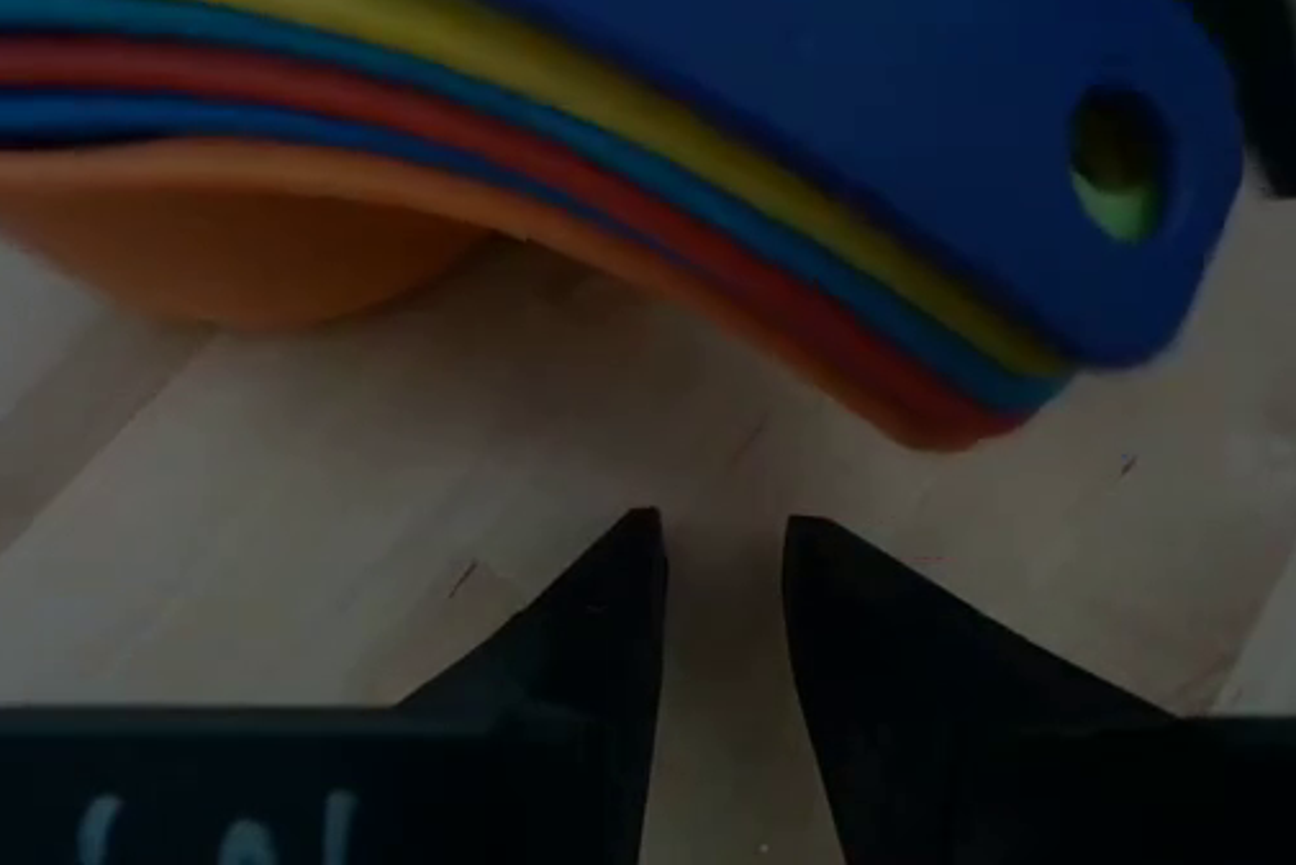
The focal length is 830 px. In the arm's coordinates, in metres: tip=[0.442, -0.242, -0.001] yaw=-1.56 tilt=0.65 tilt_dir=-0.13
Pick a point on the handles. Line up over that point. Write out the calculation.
Handles: pixel (955, 247)
Where the gripper would land: (732, 554)
Error right in the picture ≈ 0.004 m
Error up in the picture ≈ 0.014 m
Picture right, in the arm's axes = (cos(yaw), sin(yaw)) = (cos(-1.56), sin(-1.56)) = (0.011, -1.000)
Picture up, in the arm's axes = (-sin(yaw), cos(yaw)) = (1.000, 0.011)
Move = error right × picture right + error up × picture up = 0.004 × (0.011, -1.000) + 0.014 × (1.000, 0.011) = (0.014, -0.004) m
New position = tip + move = (0.442, -0.242) + (0.014, -0.004) = (0.456, -0.246) m
Length of the move = √(0.014² + (-0.004)²) = 0.015 m
Already lined up (within 0.02 m)? 0.015 < 0.02, so yes
